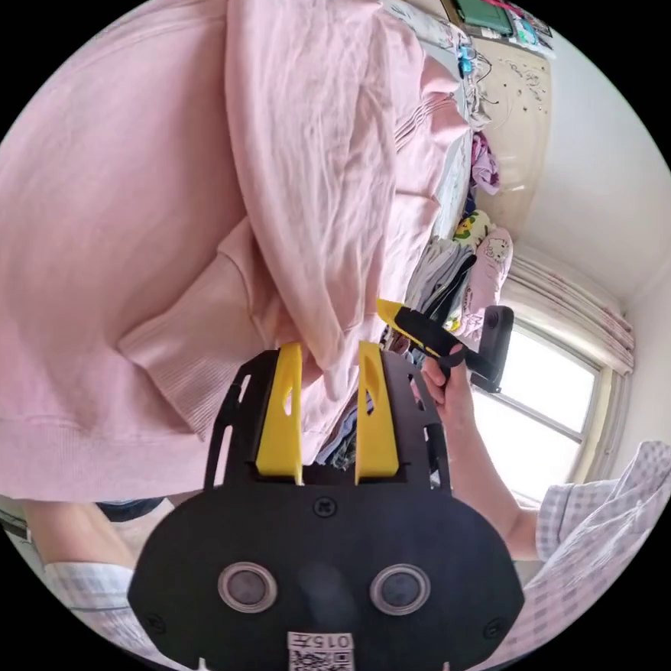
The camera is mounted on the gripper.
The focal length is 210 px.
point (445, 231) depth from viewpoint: 82.9 cm
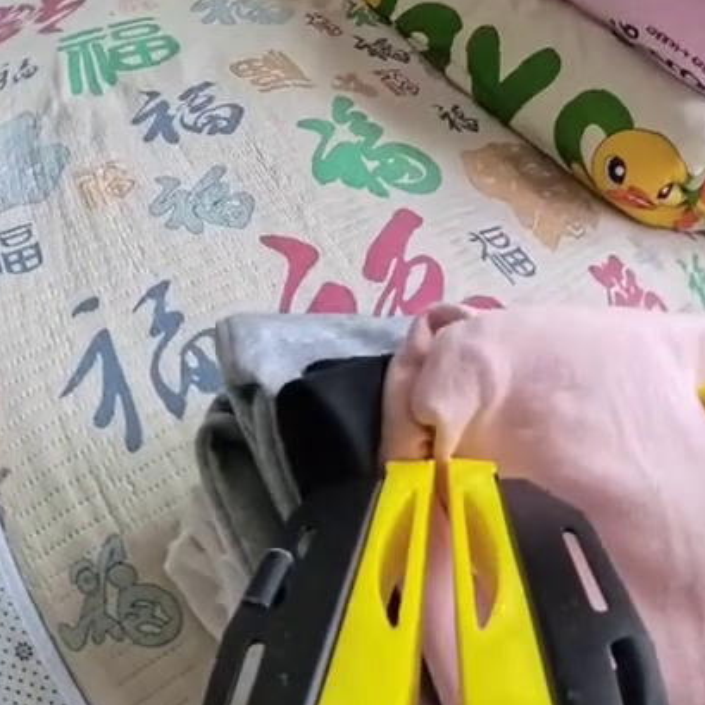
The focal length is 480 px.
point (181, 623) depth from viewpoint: 21.2 cm
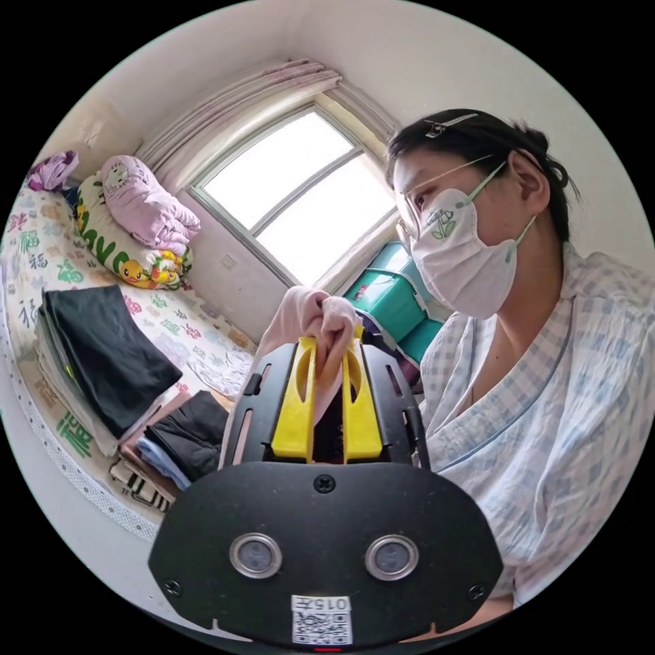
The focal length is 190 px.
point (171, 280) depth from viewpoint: 83.2 cm
